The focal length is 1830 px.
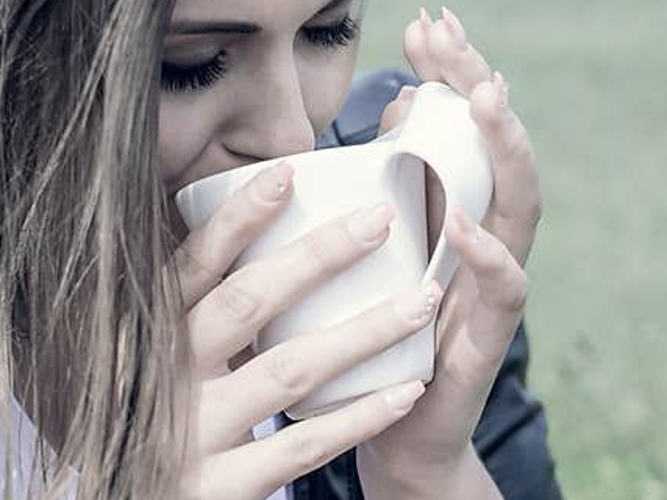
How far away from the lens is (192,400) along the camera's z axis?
146 centimetres

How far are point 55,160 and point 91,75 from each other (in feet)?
0.26

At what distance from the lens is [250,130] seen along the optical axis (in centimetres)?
161

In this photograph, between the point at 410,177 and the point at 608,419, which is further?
the point at 608,419

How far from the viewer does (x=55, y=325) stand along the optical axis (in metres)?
1.53

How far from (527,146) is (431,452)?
297mm

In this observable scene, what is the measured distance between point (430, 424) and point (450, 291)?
0.12 meters

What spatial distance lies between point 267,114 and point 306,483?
0.41m

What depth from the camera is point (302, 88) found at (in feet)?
5.43

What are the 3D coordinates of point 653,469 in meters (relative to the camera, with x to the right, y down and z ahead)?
(0.51, 0.35, 2.88)

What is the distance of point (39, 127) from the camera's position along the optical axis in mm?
1559

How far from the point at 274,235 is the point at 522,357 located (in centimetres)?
63

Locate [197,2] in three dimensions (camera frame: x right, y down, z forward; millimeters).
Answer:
(-114, -209, 1553)

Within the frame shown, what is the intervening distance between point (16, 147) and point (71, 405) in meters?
0.22

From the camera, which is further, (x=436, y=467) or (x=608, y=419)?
(x=608, y=419)

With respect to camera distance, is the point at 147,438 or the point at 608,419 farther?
the point at 608,419

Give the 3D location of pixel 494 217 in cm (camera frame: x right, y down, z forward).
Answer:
(14, -3, 158)

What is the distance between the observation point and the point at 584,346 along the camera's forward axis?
2587 mm

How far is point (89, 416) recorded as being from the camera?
147 cm

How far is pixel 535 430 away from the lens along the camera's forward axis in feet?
6.56

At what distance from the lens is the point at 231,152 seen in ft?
5.33
